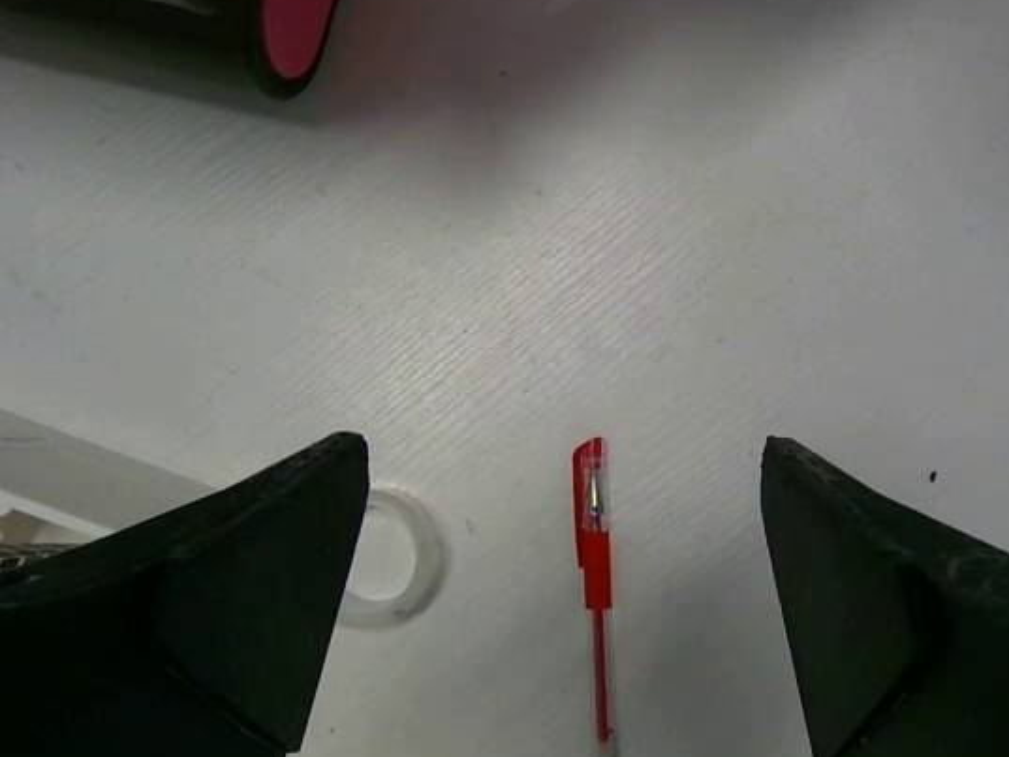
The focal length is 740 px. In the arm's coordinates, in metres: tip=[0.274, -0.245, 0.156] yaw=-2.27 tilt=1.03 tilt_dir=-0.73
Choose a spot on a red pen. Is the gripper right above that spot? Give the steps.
Red pen: pixel (598, 626)
Going straight down, the gripper lands at: (559, 465)
Gap right in the picture ≈ 0.016 m
Gap up in the picture ≈ -0.062 m
Picture right, in the arm's axes = (cos(yaw), sin(yaw)) = (cos(-2.27), sin(-2.27)) = (-0.644, -0.765)
Picture up, in the arm's axes = (-sin(yaw), cos(yaw)) = (0.765, -0.644)
Move = gap right * picture right + gap up * picture up = 0.016 * (-0.644, -0.765) + (-0.062) * (0.765, -0.644) = (-0.058, 0.028) m
Target = tip + move = (0.274, -0.245) + (-0.058, 0.028) = (0.216, -0.217) m
Distance to move = sqrt((-0.058)^2 + 0.028^2) = 0.064 m
Lined up (within 0.02 m)? 0.064 >= 0.02, so no
